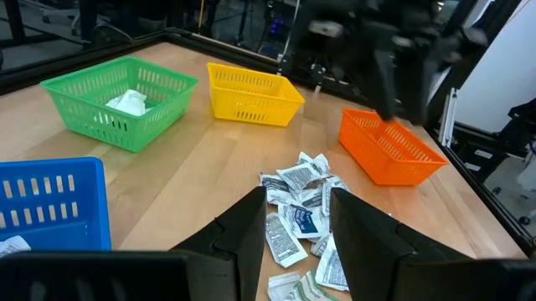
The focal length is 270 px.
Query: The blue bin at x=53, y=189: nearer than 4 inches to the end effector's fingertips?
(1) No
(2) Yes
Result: 1
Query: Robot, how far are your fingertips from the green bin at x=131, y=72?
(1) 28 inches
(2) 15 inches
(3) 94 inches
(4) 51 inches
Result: 2
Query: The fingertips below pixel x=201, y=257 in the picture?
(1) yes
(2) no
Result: 2
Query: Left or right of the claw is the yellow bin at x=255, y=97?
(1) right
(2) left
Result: 2
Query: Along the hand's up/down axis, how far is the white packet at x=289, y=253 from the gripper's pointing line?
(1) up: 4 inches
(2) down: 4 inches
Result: 2
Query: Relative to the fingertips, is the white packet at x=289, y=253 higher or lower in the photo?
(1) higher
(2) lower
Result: 2
